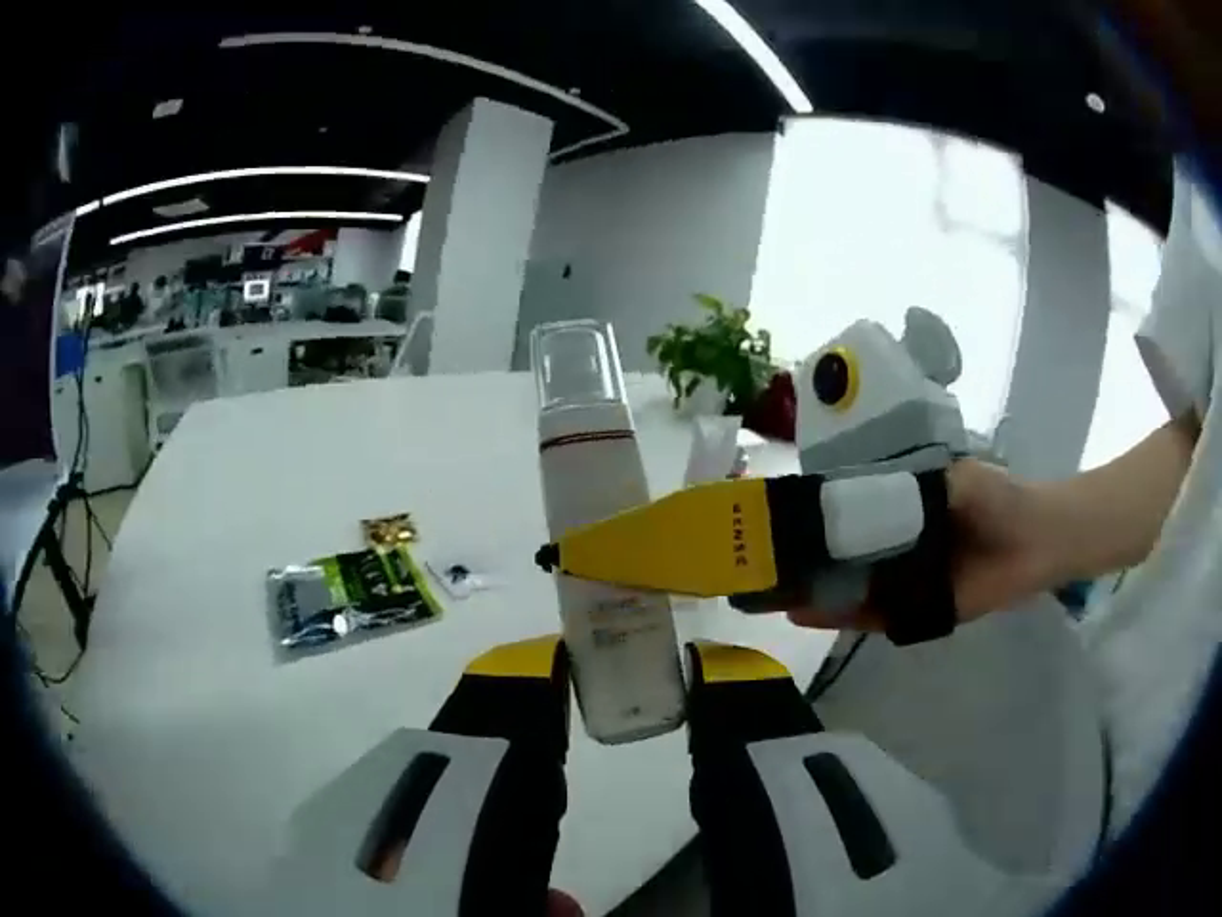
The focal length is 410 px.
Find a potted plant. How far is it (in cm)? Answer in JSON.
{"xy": [715, 363], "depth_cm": 105.0}
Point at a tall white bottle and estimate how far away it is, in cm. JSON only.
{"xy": [621, 640], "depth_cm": 9.3}
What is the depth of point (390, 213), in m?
4.44
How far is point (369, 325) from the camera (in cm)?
237.1
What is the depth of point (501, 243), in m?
2.71
